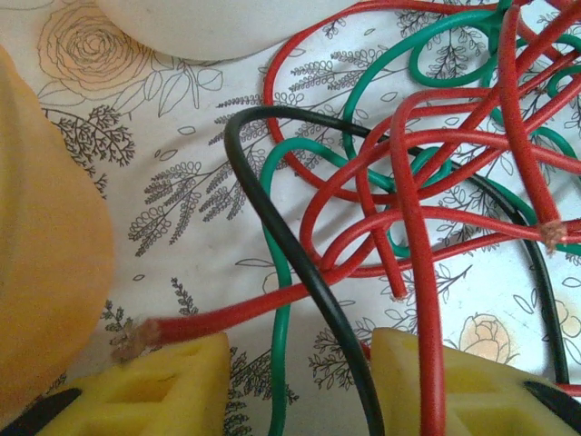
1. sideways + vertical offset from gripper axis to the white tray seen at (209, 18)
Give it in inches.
1 left, 3 up
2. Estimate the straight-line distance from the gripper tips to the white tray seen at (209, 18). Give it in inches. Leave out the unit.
4
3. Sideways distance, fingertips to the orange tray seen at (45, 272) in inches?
2 left
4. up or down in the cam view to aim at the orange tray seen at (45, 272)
up
